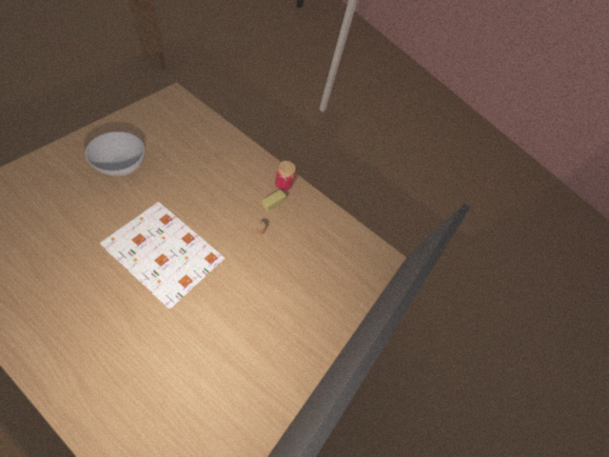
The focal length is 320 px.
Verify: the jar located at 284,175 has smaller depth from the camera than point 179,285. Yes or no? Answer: No
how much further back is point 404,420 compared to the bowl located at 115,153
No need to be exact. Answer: Roughly 355 millimetres.
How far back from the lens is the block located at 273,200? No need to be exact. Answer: The block located at 273,200 sits about 1084 millimetres away.
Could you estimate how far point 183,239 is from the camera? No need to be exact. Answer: About 991 millimetres from the camera.
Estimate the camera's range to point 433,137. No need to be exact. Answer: Maybe 2489 millimetres.
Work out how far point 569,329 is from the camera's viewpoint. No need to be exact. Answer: It's 1844 millimetres away.
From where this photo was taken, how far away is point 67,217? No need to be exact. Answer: 959 millimetres from the camera.
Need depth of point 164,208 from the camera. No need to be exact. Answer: About 1033 millimetres from the camera.
